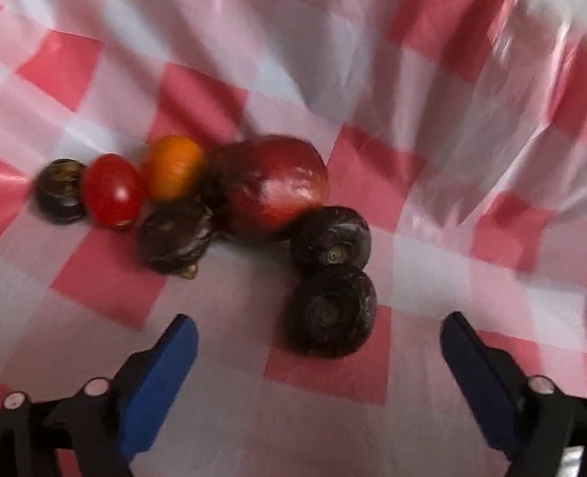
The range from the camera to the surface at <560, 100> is 0.133 m.
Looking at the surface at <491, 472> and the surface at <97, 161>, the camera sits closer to the surface at <491, 472>.
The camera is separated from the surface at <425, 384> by 0.145 m.
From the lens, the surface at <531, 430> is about 0.053 m away.
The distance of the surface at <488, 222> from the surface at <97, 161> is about 0.257 m.
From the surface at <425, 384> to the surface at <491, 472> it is 0.064 m.
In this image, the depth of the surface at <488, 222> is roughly 0.213 m.
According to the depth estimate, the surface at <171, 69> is 0.174 m from the camera.
